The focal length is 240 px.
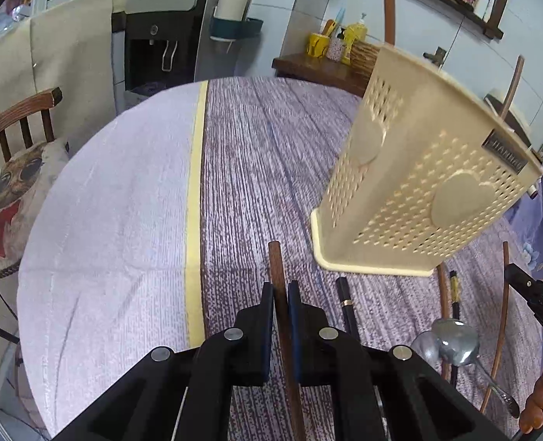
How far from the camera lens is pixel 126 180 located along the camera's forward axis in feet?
0.628

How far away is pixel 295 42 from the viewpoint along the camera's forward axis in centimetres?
70.4

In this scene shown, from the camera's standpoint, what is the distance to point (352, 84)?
1.981 ft

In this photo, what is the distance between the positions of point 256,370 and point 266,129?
282mm

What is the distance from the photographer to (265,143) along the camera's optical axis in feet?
0.885

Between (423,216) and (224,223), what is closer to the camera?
(423,216)

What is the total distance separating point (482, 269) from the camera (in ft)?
0.722

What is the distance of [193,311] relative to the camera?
137 millimetres

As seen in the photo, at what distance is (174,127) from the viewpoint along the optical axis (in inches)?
9.98

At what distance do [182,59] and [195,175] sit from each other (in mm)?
565

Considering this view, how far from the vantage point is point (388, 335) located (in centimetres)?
15.0

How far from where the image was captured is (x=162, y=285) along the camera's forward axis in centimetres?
14.3

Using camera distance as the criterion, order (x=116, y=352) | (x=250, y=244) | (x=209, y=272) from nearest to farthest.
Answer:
(x=116, y=352)
(x=209, y=272)
(x=250, y=244)

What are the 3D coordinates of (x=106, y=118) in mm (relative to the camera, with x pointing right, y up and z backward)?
(-610, 381, -660)

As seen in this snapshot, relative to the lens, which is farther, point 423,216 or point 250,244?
point 250,244

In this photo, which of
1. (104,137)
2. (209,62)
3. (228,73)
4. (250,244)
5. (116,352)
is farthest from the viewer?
(228,73)

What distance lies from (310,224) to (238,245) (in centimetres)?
6.6

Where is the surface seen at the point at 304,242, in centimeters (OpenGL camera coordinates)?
(2.6, -1.8, -19.0)

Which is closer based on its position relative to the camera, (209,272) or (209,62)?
(209,272)

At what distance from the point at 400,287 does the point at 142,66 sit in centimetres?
91.5

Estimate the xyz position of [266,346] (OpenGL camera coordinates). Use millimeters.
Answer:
(-2, -41, -70)

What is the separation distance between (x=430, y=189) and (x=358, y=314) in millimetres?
103

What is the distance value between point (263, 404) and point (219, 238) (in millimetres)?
121
